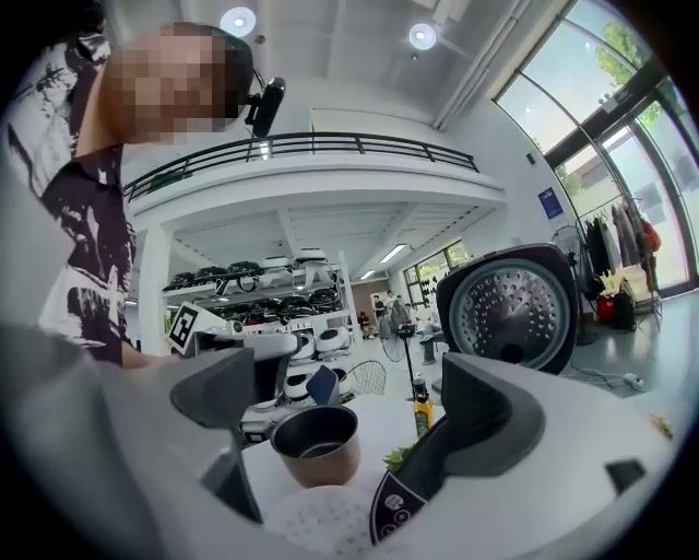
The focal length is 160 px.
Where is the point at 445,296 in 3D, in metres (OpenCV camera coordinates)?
(0.205, 0.044, 0.319)

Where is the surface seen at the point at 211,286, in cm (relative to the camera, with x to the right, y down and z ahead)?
(-125.9, 8.9, 126.6)

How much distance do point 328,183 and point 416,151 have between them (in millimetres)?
2017

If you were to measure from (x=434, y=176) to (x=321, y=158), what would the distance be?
156.5 centimetres

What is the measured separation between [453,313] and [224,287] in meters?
1.635

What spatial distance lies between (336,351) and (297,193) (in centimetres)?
160.0

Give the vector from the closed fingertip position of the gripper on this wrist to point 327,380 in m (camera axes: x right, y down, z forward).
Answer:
(-0.124, 0.593, 0.820)

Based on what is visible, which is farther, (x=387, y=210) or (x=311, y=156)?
(x=387, y=210)

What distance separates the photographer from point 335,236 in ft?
10.702

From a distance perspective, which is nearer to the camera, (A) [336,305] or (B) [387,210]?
(A) [336,305]

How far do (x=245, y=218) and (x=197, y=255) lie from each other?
146.5cm

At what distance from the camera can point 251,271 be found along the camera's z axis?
143.6 cm

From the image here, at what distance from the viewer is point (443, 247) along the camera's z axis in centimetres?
458.8

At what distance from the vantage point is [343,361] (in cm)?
137.8

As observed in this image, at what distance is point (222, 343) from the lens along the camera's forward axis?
0.577ft

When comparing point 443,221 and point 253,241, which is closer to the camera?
point 253,241

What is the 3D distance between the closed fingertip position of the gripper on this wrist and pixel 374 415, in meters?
0.697

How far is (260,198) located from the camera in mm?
1487

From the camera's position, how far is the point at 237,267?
1.425 m

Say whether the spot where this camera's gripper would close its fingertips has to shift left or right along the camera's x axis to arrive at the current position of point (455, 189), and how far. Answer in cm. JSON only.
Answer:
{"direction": "right", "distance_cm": 160.4}

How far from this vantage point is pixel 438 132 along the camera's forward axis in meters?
2.964

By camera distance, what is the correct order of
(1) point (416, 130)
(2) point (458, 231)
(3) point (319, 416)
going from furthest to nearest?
(2) point (458, 231), (1) point (416, 130), (3) point (319, 416)

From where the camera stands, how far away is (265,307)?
1.480 m

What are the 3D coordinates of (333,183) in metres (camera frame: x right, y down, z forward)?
(-0.157, -1.014, 1.654)

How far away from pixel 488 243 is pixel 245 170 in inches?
176.10

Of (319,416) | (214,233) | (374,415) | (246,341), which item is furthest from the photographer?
(214,233)

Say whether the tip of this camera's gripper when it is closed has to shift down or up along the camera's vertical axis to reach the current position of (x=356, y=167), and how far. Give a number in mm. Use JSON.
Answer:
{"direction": "up", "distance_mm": 1305}
